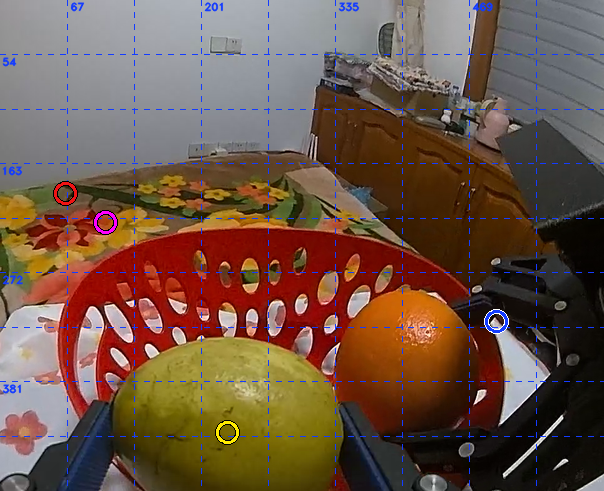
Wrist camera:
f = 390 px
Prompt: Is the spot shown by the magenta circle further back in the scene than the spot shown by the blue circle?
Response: Yes

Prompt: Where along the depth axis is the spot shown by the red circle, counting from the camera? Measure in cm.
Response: Roughly 102.3 cm from the viewpoint.

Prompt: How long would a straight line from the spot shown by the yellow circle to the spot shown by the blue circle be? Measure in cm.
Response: My estimate is 42.1 cm.

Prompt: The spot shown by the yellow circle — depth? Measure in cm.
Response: It's roughly 8.0 cm from the lens.

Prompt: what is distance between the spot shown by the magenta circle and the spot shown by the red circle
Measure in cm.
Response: It's about 24.3 cm.

